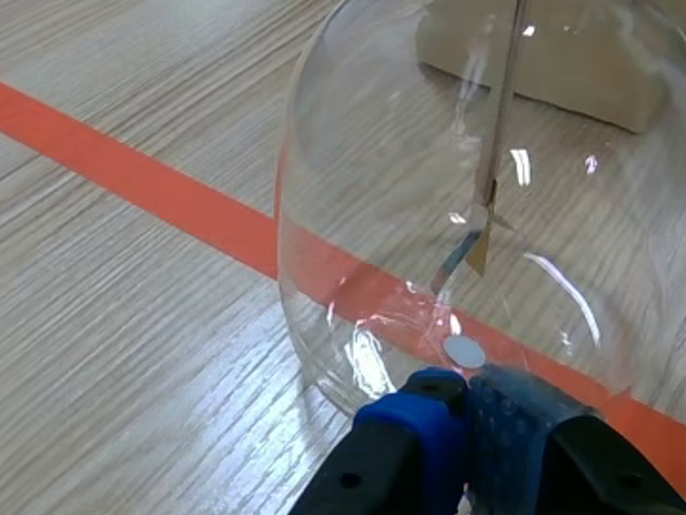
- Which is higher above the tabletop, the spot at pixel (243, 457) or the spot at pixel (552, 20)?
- The spot at pixel (552, 20)
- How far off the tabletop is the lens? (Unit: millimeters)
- Roughly 158 millimetres
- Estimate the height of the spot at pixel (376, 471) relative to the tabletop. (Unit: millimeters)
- Roughly 76 millimetres
